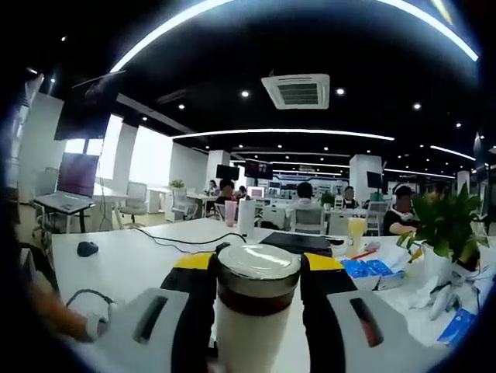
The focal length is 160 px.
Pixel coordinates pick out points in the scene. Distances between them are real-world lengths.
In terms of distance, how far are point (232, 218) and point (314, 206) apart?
136.9 cm

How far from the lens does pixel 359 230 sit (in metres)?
0.577

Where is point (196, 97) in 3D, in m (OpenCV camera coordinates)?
(-1.306, -1.812, 3.060)

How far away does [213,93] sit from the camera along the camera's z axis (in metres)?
2.921

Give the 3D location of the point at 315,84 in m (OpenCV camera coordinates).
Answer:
(0.843, -1.391, 1.956)

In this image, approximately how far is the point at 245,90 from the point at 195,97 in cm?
117.7

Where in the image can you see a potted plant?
[442, 226]

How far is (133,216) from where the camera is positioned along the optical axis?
2280 millimetres

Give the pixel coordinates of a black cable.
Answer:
(193, 243)

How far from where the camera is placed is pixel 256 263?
0.305ft

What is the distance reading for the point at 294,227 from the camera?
7.295 feet

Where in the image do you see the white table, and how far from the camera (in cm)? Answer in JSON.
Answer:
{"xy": [139, 260], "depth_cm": 38.2}

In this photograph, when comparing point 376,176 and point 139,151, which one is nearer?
point 376,176

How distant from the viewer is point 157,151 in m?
4.691

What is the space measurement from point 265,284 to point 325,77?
242.1 cm

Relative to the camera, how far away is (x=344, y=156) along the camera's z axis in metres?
5.094

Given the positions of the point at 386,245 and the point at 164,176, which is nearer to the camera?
the point at 386,245

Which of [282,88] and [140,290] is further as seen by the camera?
[282,88]

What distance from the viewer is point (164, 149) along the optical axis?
16.393 ft

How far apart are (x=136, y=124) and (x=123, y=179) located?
5.662 feet

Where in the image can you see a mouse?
[87,248]

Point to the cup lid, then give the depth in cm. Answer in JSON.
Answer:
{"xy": [257, 268], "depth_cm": 8.8}
